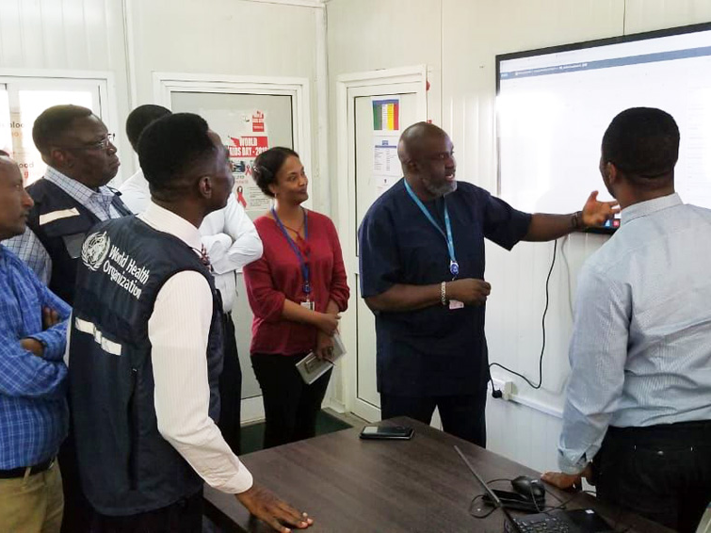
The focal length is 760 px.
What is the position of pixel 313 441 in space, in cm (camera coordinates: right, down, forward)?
(-12, 51, 221)

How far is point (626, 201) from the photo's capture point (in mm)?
1804

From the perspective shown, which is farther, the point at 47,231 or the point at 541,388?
the point at 541,388

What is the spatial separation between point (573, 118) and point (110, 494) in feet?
7.70

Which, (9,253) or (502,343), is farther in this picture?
(502,343)

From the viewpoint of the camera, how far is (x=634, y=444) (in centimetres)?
172

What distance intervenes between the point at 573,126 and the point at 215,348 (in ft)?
6.85

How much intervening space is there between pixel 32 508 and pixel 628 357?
1500mm

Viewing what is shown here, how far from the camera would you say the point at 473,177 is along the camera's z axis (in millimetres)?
3837

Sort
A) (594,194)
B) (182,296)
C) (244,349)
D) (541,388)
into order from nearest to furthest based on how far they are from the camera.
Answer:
(182,296), (594,194), (541,388), (244,349)

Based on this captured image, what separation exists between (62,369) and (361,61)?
331 centimetres

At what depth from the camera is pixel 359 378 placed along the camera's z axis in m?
5.07

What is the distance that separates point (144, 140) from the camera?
1.60 metres

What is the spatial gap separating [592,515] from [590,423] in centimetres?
22

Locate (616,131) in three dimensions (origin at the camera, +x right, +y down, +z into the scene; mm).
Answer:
(615, -319, 1749)

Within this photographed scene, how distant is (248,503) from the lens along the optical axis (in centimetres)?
166

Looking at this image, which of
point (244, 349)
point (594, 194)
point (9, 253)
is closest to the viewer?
point (9, 253)

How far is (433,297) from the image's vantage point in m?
2.46

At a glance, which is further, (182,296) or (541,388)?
(541,388)

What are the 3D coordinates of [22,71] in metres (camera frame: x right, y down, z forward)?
(-1.77, -1.04, 4.21)

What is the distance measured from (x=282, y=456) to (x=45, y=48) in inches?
123

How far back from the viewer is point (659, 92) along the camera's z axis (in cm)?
274

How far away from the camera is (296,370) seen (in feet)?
10.0
